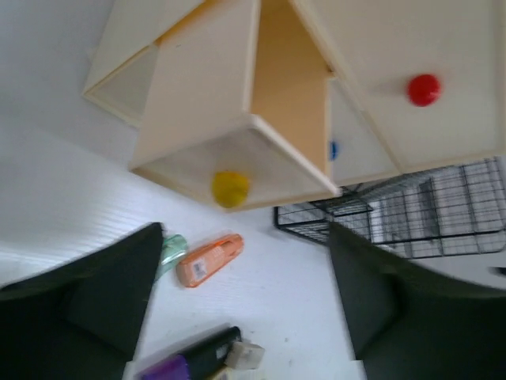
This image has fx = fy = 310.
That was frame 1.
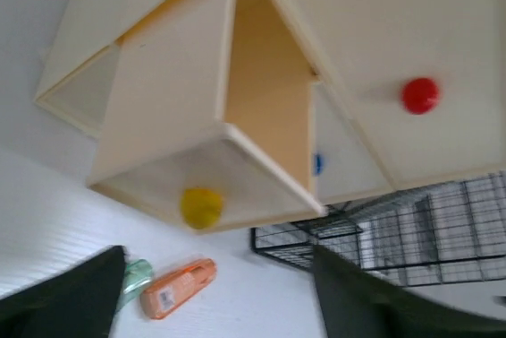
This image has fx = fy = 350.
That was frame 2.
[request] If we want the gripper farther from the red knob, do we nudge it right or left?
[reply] left
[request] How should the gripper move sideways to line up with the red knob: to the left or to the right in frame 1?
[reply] right
